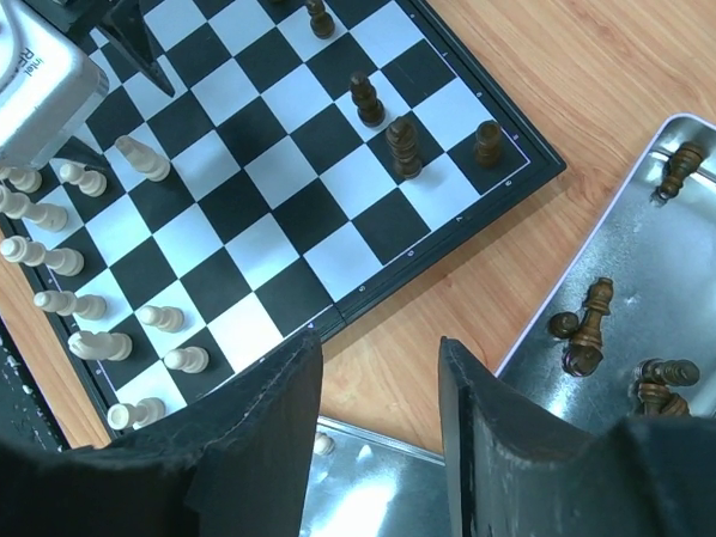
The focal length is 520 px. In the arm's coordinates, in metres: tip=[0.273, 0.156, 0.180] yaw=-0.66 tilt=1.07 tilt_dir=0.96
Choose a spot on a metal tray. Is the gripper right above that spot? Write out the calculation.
Metal tray: at (687, 251)
Spot straight below the gripper: (418, 366)
Error right in the picture ≈ 0.160 m
Error up in the picture ≈ 0.066 m
Picture right, in the arm's axes = (cos(yaw), sin(yaw)) = (cos(-0.66), sin(-0.66)) = (0.790, -0.613)
Picture up, in the arm's axes = (-sin(yaw), cos(yaw)) = (0.613, 0.790)
Move = error right × picture right + error up × picture up = 0.160 × (0.790, -0.613) + 0.066 × (0.613, 0.790) = (0.167, -0.046) m
Target = tip + move = (0.273, 0.156) + (0.167, -0.046) = (0.440, 0.110) m
Distance to move = √(0.167² + (-0.046)²) = 0.173 m
Lined up (within 0.02 m)? 0.173 ≥ 0.02, so no
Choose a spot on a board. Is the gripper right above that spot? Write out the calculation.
Board: at (281, 232)
Spot straight below the gripper: (418, 366)
Error right in the picture ≈ -0.082 m
Error up in the picture ≈ 0.081 m
Picture right, in the arm's axes = (cos(yaw), sin(yaw)) = (cos(-0.66), sin(-0.66)) = (0.790, -0.613)
Picture up, in the arm's axes = (-sin(yaw), cos(yaw)) = (0.613, 0.790)
Move = error right × picture right + error up × picture up = -0.082 × (0.790, -0.613) + 0.081 × (0.613, 0.790) = (-0.015, 0.114) m
Target = tip + move = (0.273, 0.156) + (-0.015, 0.114) = (0.258, 0.270) m
Distance to move = √((-0.015)² + 0.114²) = 0.115 m
Lined up (within 0.02 m)? 0.115 ≥ 0.02, so no
